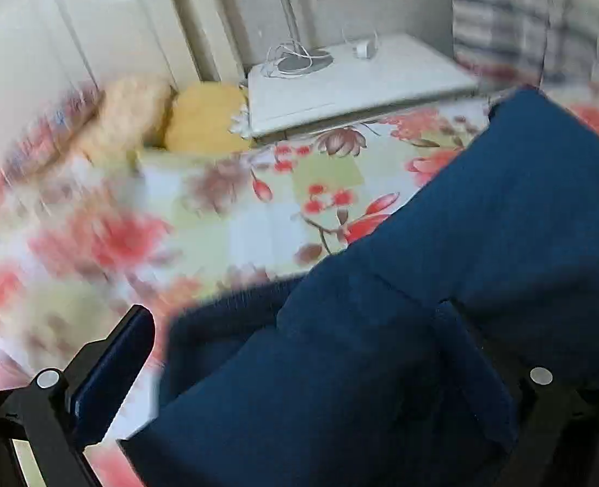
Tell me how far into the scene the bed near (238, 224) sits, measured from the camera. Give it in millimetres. Approximately 273 millimetres
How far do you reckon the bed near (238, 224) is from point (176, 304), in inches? Approximately 3.3 inches
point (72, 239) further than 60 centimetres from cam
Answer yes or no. No
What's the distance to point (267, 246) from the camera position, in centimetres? Approximately 25.1 centimetres
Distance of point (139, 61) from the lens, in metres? Approximately 0.794 metres
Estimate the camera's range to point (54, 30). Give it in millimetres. Approximately 640 millimetres
